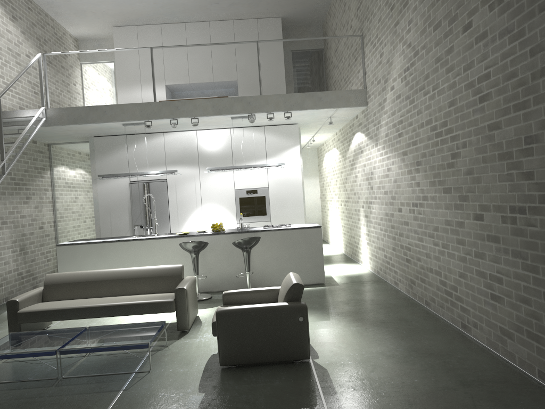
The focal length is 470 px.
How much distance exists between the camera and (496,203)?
402 cm

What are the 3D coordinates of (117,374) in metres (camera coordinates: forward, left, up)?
(4.31, 1.41, -1.55)

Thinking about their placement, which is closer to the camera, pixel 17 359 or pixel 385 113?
pixel 17 359

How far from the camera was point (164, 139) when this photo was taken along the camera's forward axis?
9684 millimetres

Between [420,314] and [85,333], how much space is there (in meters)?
3.76

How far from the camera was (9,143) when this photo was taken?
7.15m

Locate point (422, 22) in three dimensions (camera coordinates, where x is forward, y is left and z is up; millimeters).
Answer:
(5420, -1727, 2087)

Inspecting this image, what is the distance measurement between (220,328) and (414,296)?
322cm

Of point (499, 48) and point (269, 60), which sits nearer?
point (499, 48)

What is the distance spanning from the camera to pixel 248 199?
384 inches

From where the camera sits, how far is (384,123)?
730cm

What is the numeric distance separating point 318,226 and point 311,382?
4.24m

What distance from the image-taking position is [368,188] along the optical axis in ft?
28.5

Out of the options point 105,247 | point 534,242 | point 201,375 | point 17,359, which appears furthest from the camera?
point 105,247

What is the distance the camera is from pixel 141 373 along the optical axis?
14.1 feet

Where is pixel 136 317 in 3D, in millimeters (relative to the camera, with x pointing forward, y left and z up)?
(6483, 1868, -1546)

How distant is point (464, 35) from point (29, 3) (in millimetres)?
9104

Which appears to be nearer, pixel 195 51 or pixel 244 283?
pixel 244 283

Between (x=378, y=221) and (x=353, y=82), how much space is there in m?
2.95

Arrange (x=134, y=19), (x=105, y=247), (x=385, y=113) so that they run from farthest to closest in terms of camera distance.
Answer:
(x=134, y=19) > (x=105, y=247) > (x=385, y=113)

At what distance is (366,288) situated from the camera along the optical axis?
7.35 m

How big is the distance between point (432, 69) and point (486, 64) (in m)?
1.24

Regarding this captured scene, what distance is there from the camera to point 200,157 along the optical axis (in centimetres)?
972
